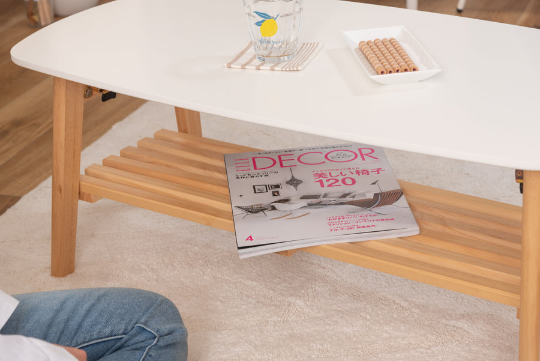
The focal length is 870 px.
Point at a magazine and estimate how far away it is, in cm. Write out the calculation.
Position in the image: (314, 197)
Opposite edges: (231, 199), (404, 197)
Apparent span = √((404 − 231)² + (199 − 197)²) = 173 px
Real span ≈ 25.0 cm
Distance = focal length × real span / apparent span = 870 × 25.0 / 173 = 125.7 cm
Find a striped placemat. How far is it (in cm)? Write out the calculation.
Position in the image: (288, 65)
Opposite edges: (225, 63), (316, 54)
Apparent span = √((316 − 225)² + (63 − 54)²) = 91 px
Real span ≈ 12.6 cm
Distance = focal length × real span / apparent span = 870 × 12.6 / 91 = 120.5 cm
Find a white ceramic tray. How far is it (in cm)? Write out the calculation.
Position in the image: (407, 46)
Opposite edges: (341, 32), (438, 71)
Apparent span = √((438 − 341)² + (71 − 32)²) = 105 px
Real span ≈ 14.4 cm
Distance = focal length × real span / apparent span = 870 × 14.4 / 105 = 119.3 cm
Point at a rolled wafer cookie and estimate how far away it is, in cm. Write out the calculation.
Position in the image: (387, 55)
Opposite edges: (375, 39), (399, 71)
Apparent span = √((399 − 375)² + (71 − 39)²) = 40 px
Real span ≈ 5.4 cm
Distance = focal length × real span / apparent span = 870 × 5.4 / 40 = 117.5 cm
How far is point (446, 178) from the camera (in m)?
1.618
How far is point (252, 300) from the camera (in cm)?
132.8
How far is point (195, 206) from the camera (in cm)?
126.0
